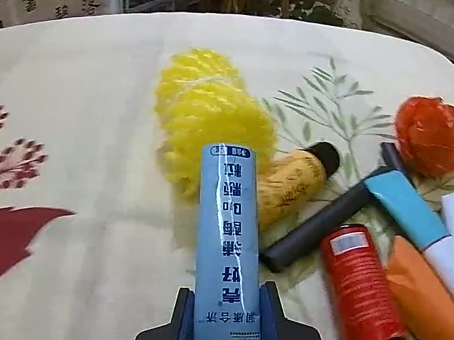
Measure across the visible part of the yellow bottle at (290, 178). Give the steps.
Actual span ≈ 2.4 cm
Edges: (276, 159), (307, 202)
Apparent span = √((307 − 276)² + (202 − 159)²) = 53 px
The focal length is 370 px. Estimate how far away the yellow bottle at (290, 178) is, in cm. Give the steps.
Depth = focal length × actual span ÷ apparent span = 370 × 2.4 ÷ 53 = 16.8 cm
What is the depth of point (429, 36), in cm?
124.5
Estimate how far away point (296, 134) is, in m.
0.215
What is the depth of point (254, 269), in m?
0.114
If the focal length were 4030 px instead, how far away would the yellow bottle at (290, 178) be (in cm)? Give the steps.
Depth = focal length × actual span ÷ apparent span = 4030 × 2.4 ÷ 53 = 182.5 cm
